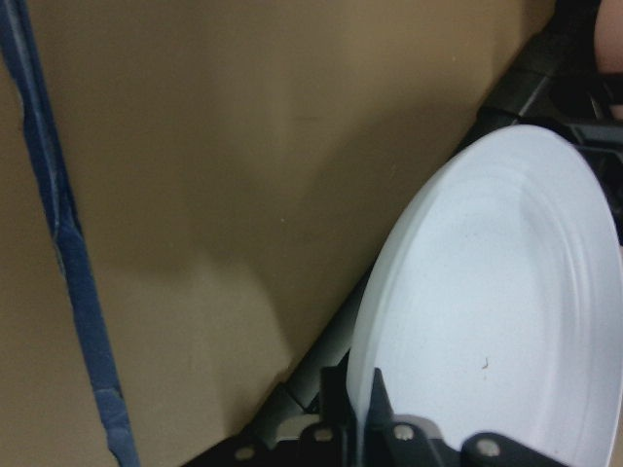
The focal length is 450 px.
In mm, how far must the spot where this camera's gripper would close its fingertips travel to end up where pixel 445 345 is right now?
49

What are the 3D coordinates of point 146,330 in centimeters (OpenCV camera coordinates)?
(-6.5, 3.7, 17.6)

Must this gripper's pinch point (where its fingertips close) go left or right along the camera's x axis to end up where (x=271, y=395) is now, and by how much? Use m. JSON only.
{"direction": "left", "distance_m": 0.032}

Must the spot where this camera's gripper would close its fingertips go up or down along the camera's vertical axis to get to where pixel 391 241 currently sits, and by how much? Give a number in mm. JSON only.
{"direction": "up", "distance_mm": 55}

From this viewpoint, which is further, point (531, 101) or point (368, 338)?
point (531, 101)

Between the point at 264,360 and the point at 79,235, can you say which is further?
the point at 264,360

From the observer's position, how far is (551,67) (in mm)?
203

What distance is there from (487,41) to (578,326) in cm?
14.7

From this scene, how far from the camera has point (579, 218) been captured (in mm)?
207

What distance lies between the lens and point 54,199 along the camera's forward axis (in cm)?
15.3

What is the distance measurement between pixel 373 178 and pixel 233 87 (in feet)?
0.239

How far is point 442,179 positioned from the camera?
0.157m

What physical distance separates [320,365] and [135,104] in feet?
0.428

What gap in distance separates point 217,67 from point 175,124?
0.084 ft

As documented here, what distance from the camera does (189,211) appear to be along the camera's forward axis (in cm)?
17.2

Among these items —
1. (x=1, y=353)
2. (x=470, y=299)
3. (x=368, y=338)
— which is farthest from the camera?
(x=470, y=299)

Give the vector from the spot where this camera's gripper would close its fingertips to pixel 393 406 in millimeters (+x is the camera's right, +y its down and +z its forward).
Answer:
(17, 6, 8)

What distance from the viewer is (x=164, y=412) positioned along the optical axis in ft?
0.615

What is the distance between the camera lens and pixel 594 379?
22.5 cm

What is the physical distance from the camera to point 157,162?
6.45 inches

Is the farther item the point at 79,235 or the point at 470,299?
the point at 470,299

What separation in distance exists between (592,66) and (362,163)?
115 millimetres

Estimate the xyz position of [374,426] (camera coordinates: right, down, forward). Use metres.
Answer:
(0.016, 0.051, 0.119)

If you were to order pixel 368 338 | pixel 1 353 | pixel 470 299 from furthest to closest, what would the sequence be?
pixel 470 299
pixel 1 353
pixel 368 338

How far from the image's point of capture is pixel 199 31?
15.9 cm

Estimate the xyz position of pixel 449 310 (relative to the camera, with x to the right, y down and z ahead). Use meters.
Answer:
(0.055, 0.031, 0.184)

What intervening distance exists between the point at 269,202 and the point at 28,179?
0.276 feet
